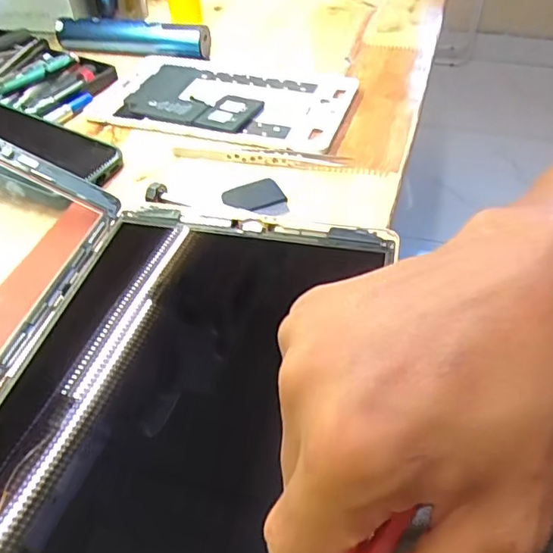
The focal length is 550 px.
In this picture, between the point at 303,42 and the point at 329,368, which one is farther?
the point at 303,42

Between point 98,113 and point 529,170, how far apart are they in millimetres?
1677

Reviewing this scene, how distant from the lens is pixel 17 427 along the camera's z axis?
510 millimetres

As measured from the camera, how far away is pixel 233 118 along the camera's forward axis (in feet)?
1.394

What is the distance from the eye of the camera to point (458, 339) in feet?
0.468

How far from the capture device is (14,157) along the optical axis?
32.5cm

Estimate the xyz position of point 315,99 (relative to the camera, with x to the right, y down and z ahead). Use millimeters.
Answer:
(32, -146, 455)

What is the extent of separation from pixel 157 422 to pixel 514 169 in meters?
1.546

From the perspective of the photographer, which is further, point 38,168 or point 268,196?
point 268,196

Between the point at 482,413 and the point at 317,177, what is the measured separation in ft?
0.932

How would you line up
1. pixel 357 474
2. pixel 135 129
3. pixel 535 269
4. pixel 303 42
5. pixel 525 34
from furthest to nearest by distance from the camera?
pixel 525 34, pixel 303 42, pixel 135 129, pixel 535 269, pixel 357 474

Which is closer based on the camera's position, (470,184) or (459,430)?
(459,430)

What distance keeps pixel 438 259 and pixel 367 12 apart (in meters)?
0.511

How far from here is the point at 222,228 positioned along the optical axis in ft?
1.071

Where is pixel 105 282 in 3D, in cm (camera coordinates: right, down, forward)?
(-16.9, 0.6, 54.3)

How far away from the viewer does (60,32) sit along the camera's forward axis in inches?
20.40

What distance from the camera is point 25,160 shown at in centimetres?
32.7

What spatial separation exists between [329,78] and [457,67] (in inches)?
59.87

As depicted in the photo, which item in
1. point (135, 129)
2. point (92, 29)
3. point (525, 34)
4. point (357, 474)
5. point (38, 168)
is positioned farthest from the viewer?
point (525, 34)

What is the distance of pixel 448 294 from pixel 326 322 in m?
0.035

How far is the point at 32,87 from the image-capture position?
0.454m

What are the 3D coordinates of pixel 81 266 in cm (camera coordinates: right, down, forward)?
(-10.7, -0.6, 30.3)

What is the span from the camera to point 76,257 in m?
0.304
